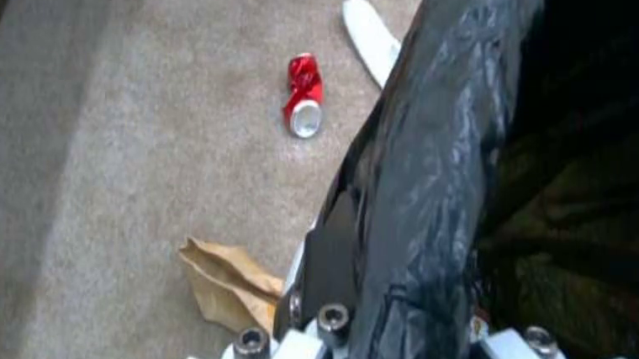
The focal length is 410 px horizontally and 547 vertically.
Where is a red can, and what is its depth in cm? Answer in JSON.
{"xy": [301, 95], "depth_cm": 68.1}
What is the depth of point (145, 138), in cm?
64.9
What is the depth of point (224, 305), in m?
0.51
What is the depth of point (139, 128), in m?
0.66
